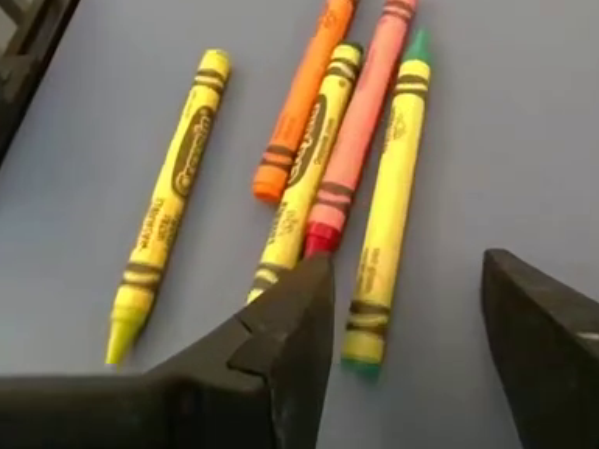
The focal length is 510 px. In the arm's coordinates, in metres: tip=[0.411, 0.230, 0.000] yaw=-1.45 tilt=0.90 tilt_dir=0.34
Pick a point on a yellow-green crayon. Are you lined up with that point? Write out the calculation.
Yellow-green crayon: pixel (363, 345)
Going straight down, the gripper lands at: (417, 287)
Gap right in the picture ≈ -0.011 m
Gap up in the picture ≈ -0.014 m
Picture right, in the arm's axes = (cos(yaw), sin(yaw)) = (cos(-1.45), sin(-1.45)) = (0.121, -0.993)
Picture up, in the arm's axes = (-sin(yaw), cos(yaw)) = (0.993, 0.121)
Move = gap right * picture right + gap up * picture up = -0.011 * (0.121, -0.993) + (-0.014) * (0.993, 0.121) = (-0.015, 0.009) m
Target = tip + move = (0.411, 0.230) + (-0.015, 0.009) = (0.396, 0.239) m
Distance to move = sqrt((-0.015)^2 + 0.009^2) = 0.017 m
Lined up (within 0.02 m)? 0.017 < 0.02, so yes
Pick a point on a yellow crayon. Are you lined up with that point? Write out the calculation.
Yellow crayon: pixel (176, 177)
Going straight down, the gripper lands at: (417, 287)
Gap right in the picture ≈ -0.062 m
Gap up in the picture ≈ 0.033 m
Picture right, in the arm's axes = (cos(yaw), sin(yaw)) = (cos(-1.45), sin(-1.45)) = (0.121, -0.993)
Picture up, in the arm's axes = (-sin(yaw), cos(yaw)) = (0.993, 0.121)
Move = gap right * picture right + gap up * picture up = -0.062 * (0.121, -0.993) + 0.033 * (0.993, 0.121) = (0.025, 0.066) m
Target = tip + move = (0.411, 0.230) + (0.025, 0.066) = (0.436, 0.296) m
Distance to move = sqrt(0.025^2 + 0.066^2) = 0.071 m
Lined up (within 0.02 m)? 0.071 >= 0.02, so no
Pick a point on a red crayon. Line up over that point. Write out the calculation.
Red crayon: pixel (336, 190)
Going straight down, the gripper lands at: (417, 287)
Gap right in the picture ≈ -0.016 m
Gap up in the picture ≈ 0.022 m
Picture right, in the arm's axes = (cos(yaw), sin(yaw)) = (cos(-1.45), sin(-1.45)) = (0.121, -0.993)
Picture up, in the arm's axes = (-sin(yaw), cos(yaw)) = (0.993, 0.121)
Move = gap right * picture right + gap up * picture up = -0.016 * (0.121, -0.993) + 0.022 * (0.993, 0.121) = (0.020, 0.019) m
Target = tip + move = (0.411, 0.230) + (0.020, 0.019) = (0.431, 0.249) m
Distance to move = sqrt(0.020^2 + 0.019^2) = 0.028 m
Lined up to begin with (within 0.02 m)? 0.028 >= 0.02, so no
